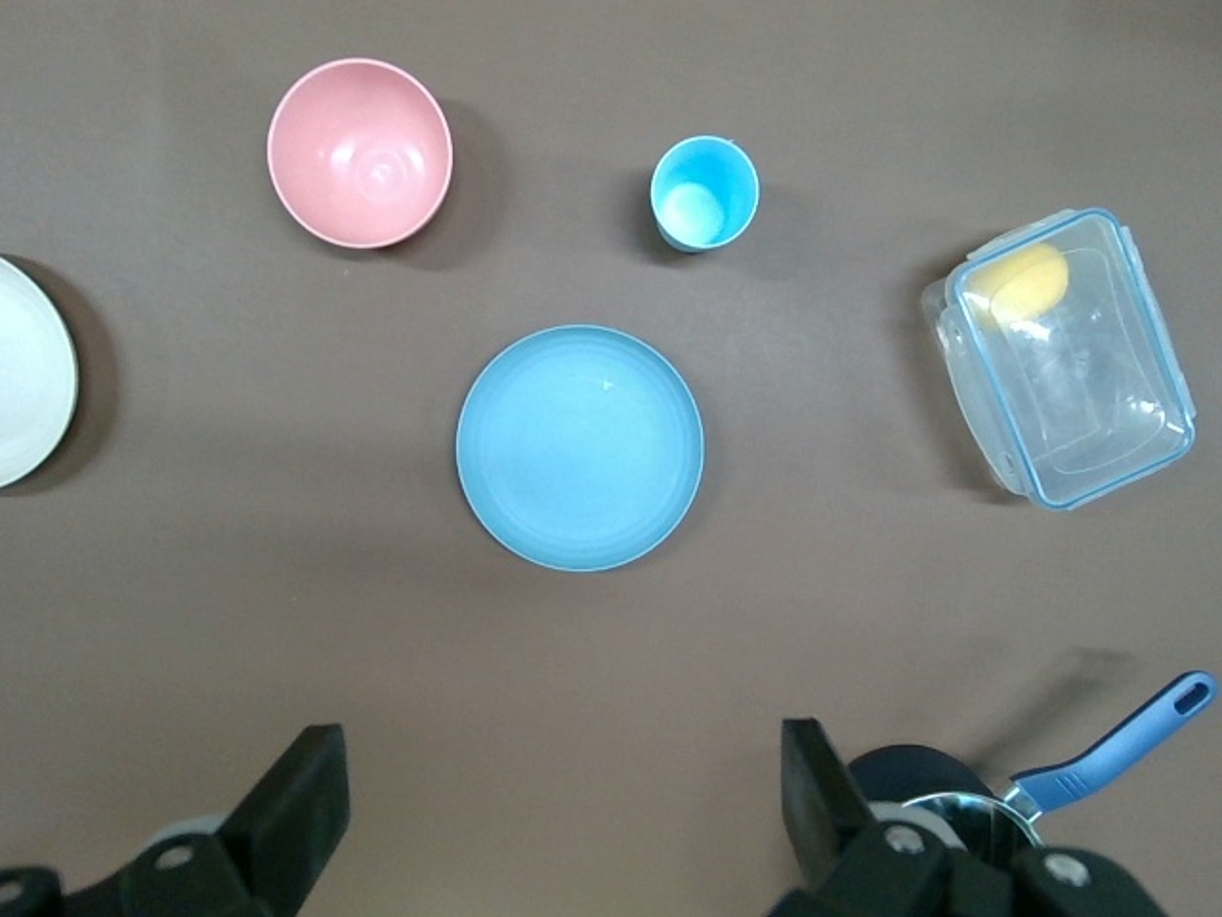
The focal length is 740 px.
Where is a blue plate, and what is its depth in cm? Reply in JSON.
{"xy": [579, 425], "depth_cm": 61.5}
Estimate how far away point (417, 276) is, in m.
0.603
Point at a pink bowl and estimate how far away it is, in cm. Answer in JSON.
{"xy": [358, 138], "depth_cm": 57.5}
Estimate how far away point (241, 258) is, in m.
0.598
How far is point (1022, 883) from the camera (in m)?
0.095
